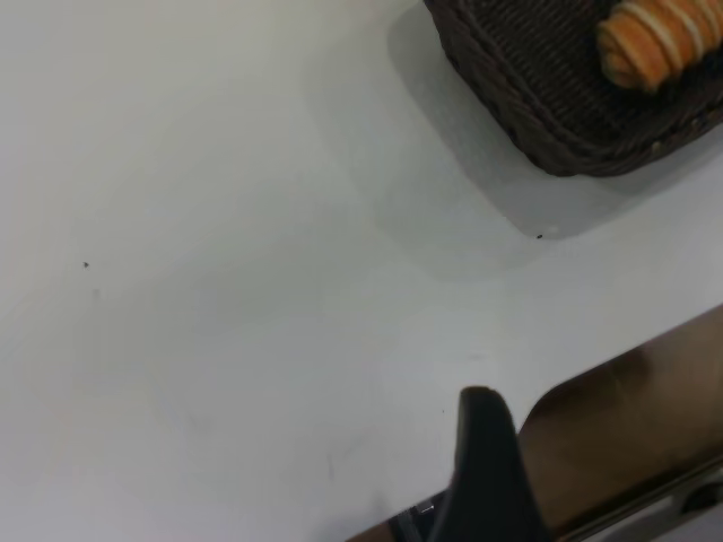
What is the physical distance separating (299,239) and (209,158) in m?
0.088

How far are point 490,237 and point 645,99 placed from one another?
0.134 metres

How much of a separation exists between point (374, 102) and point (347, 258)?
0.114m

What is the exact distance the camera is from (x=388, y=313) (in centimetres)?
44.3

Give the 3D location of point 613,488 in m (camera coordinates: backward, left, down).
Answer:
(-1.169, -0.409, 0.351)

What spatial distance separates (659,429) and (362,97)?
944 mm

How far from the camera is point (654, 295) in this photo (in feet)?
1.431

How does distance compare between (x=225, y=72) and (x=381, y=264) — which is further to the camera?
(x=225, y=72)

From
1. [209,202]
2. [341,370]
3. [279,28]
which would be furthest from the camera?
[279,28]

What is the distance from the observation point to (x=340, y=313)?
1.461 feet

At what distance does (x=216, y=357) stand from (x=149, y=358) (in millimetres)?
43

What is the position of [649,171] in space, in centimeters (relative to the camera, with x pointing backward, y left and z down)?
(-45.7, -18.3, -7.1)

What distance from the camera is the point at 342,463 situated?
0.421 meters

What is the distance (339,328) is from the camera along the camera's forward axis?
443 millimetres

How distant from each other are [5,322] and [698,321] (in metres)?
0.447

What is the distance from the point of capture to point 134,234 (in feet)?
1.535

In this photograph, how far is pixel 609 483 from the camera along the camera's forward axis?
1170mm

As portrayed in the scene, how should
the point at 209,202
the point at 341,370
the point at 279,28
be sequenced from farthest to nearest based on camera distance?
the point at 279,28
the point at 209,202
the point at 341,370

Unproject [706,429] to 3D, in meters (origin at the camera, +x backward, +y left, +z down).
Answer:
(-1.187, -0.572, 0.256)

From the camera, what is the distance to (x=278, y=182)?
0.471 meters

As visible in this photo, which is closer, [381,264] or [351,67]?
[381,264]

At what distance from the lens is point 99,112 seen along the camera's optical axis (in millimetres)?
493
